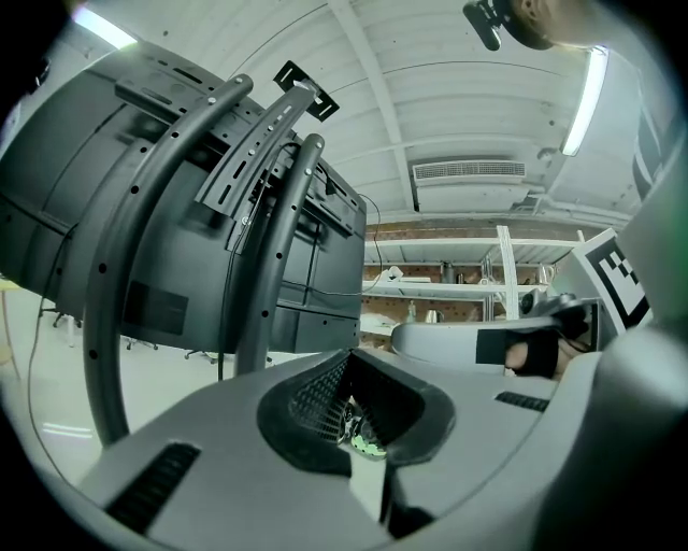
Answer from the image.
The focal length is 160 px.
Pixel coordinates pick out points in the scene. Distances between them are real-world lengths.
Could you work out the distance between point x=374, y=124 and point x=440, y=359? Around 2.00 m, point to point.
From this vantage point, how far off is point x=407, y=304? Looks like 2.00 m.
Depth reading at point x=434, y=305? About 1.86 m from the camera.
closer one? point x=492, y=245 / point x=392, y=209 Point x=492, y=245 is nearer.
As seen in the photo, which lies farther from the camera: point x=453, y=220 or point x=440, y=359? Point x=453, y=220.
